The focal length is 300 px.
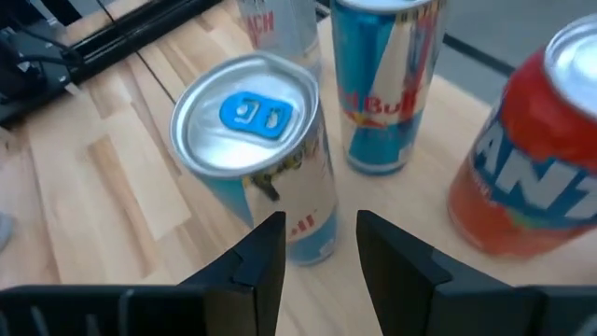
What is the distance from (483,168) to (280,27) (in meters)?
0.165

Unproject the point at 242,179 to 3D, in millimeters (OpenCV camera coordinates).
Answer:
(-17, 3, 94)

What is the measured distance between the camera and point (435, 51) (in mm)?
146

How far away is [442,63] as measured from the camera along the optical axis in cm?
146.5

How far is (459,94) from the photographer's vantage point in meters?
0.256

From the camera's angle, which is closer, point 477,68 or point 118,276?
point 118,276

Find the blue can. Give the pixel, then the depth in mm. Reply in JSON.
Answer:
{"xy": [257, 159], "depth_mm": 93}

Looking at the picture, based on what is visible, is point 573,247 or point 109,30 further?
point 109,30

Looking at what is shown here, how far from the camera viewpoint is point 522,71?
116 mm

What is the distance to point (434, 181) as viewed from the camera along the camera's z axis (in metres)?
0.221

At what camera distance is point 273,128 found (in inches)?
3.79

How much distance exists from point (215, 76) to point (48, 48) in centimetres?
49.1

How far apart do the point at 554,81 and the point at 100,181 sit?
39.1 centimetres

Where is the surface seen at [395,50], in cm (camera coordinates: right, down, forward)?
(4.4, -5.2, 13.4)

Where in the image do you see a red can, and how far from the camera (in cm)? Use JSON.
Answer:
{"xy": [528, 168], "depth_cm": 11.6}

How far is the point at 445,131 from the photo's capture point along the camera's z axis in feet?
0.791

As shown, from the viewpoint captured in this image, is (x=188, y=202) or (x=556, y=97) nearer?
(x=556, y=97)

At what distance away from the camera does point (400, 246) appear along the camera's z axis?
0.249ft

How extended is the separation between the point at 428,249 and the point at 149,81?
17.16 inches
